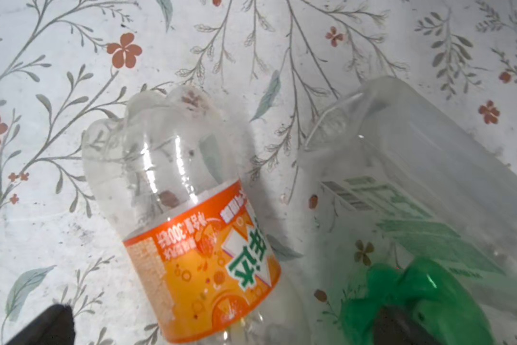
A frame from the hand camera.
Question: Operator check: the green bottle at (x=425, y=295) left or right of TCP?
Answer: right

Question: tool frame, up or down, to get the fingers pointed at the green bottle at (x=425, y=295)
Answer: down

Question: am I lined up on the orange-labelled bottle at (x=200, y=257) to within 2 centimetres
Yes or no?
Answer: yes

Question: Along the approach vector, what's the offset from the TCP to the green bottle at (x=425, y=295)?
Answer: around 1.5 inches

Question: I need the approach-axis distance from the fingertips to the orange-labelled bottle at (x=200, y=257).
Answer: around 0.9 inches

